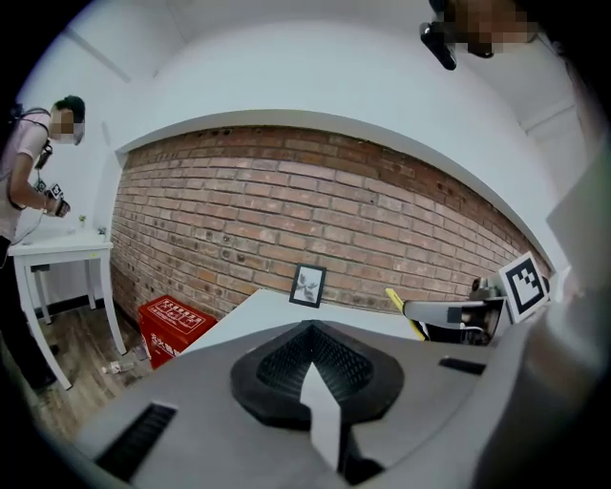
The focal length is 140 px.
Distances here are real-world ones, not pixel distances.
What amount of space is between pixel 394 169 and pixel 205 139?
3.102 feet

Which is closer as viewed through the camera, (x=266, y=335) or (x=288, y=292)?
(x=266, y=335)

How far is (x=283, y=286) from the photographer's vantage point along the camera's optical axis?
0.559m

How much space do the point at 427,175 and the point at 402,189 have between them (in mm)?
175

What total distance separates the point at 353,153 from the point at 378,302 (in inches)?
24.95

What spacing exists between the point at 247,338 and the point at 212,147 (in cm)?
85.9

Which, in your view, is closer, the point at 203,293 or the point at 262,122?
the point at 262,122

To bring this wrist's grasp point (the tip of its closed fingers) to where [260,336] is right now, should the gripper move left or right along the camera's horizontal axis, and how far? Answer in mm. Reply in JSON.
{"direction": "left", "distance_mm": 41}

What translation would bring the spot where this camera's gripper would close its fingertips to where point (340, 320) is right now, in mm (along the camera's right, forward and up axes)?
(99, 328, -192)

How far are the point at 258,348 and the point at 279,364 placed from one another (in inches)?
0.60

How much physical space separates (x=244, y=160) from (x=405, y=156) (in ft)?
2.371

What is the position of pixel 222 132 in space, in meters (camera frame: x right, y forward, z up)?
(-0.433, 0.557, 0.583)

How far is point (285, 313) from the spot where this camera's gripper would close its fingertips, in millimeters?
352

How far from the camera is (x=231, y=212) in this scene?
56.4 centimetres

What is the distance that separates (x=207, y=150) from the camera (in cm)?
56.5

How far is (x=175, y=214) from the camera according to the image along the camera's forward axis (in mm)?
582

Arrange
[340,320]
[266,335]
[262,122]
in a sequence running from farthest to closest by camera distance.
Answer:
1. [262,122]
2. [340,320]
3. [266,335]

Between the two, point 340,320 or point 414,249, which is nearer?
point 340,320

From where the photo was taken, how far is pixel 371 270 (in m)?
0.540

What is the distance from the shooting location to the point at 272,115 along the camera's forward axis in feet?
1.430

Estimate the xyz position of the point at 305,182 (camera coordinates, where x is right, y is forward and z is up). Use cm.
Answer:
(-1.1, 54.6, 25.3)

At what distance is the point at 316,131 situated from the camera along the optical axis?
0.533 m

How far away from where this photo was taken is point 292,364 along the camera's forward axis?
0.261ft

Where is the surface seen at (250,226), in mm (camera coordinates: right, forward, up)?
(-233, 561, 79)

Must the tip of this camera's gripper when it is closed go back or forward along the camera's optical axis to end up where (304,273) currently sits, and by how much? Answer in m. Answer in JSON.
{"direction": "forward", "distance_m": 0.419}

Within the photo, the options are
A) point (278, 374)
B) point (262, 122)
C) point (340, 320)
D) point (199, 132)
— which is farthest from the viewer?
point (199, 132)

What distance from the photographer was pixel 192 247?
1.897 feet
